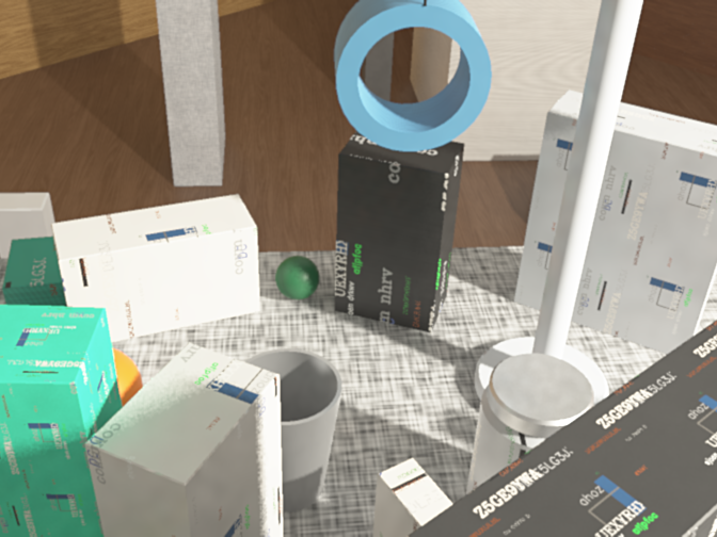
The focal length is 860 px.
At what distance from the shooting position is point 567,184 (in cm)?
62.1

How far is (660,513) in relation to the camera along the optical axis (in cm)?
26.3

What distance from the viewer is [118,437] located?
452mm

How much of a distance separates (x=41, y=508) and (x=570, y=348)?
466 millimetres

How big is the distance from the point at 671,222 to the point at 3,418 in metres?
0.537

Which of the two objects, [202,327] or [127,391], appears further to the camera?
[202,327]

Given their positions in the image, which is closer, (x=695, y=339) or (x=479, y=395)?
(x=695, y=339)

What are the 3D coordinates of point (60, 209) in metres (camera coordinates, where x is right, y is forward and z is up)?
(-0.904, 2.640, 0.180)

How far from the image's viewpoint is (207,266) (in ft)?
2.516

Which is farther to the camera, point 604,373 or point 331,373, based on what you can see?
point 604,373

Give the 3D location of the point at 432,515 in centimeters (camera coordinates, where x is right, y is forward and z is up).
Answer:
(4.6, 53.0, -15.3)

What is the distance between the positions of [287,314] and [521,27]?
85.43 inches

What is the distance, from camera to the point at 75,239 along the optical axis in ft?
2.415

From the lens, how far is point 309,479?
0.608m

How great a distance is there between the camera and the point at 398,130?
1.957 ft

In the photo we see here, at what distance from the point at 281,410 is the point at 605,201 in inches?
13.13

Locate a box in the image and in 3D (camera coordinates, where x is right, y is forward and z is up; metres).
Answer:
[641, 221], at (0.245, 0.732, 0.041)

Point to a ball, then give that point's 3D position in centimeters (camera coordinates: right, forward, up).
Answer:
[297,277], at (-5.7, 80.7, -0.9)

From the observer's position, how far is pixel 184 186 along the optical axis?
2779mm
